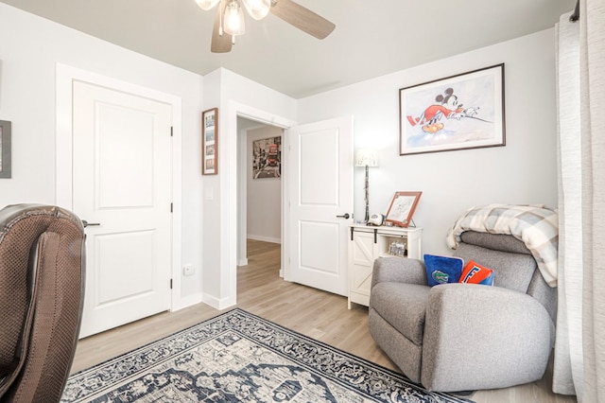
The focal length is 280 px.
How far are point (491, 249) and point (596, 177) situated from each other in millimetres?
1196

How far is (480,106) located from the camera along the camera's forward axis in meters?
2.49

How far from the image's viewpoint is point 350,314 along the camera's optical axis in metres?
2.74

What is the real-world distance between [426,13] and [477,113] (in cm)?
99

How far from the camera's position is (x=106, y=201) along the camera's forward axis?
2391 mm

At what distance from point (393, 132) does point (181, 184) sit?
2.26 meters

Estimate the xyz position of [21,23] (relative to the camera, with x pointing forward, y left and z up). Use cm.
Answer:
(198, 196, 124)

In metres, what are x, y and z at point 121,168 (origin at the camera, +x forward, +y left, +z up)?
(2.47, 1.58, 0.28)

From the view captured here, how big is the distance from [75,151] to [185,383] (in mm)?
1911

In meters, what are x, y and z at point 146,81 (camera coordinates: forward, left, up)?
(2.62, 1.45, 1.11)

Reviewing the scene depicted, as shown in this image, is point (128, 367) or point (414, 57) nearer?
point (128, 367)

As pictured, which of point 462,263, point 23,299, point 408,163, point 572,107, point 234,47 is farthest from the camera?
point 408,163

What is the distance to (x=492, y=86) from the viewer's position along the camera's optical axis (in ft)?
7.97

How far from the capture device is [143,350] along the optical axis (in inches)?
80.9

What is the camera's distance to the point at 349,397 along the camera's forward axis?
1592mm

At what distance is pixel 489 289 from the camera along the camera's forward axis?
5.12 ft

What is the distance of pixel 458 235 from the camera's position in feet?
7.68

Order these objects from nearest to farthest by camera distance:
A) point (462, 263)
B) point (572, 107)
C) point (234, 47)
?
point (572, 107)
point (462, 263)
point (234, 47)

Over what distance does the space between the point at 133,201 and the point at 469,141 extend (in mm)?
3062

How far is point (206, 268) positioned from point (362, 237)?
1669 millimetres

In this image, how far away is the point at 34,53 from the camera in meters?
2.04

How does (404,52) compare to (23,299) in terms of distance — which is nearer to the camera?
(23,299)

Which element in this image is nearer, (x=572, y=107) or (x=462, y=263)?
(x=572, y=107)
